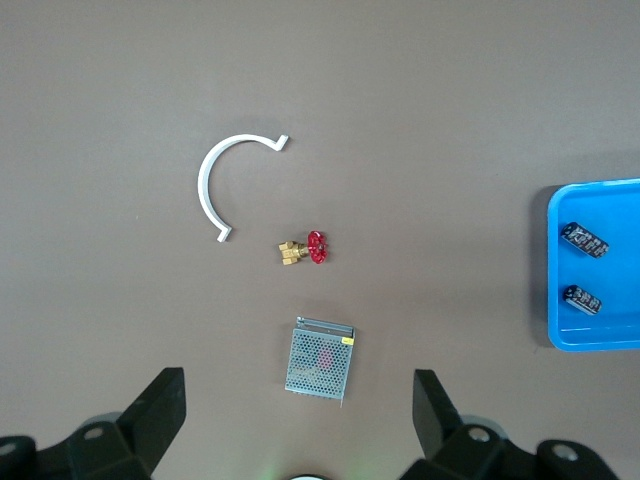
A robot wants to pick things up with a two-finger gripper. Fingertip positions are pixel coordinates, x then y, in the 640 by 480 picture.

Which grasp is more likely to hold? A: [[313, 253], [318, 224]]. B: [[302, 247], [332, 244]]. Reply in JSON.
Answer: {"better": "B", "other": "finger_hits_object"}

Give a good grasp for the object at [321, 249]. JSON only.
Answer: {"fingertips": [[304, 246], [331, 245]]}

